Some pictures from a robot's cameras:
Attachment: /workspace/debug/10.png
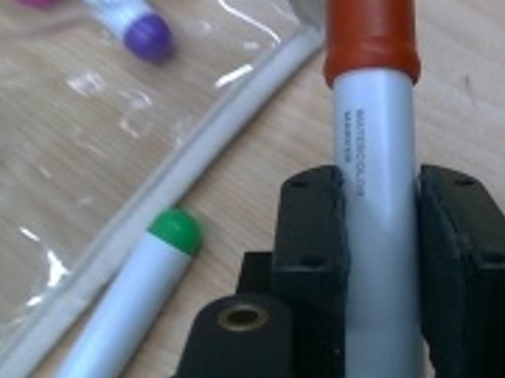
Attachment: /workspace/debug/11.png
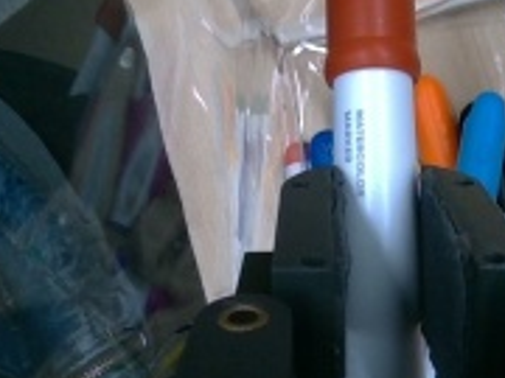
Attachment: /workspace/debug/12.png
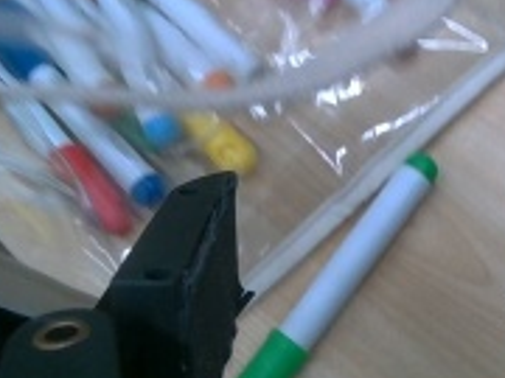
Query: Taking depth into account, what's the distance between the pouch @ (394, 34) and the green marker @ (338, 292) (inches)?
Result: Straight line: 4.8 inches.
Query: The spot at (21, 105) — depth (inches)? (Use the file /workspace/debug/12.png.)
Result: Depth: 11.5 inches.
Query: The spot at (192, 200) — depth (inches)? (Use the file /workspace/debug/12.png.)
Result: I'd say 3.8 inches.
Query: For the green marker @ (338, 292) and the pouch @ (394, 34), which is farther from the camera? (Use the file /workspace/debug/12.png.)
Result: The pouch is further away.
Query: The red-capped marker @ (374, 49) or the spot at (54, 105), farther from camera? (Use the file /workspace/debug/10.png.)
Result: The spot at (54, 105).
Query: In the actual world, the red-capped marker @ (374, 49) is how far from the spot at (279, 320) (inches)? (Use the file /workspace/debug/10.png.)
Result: About 2.2 inches, straight-line.
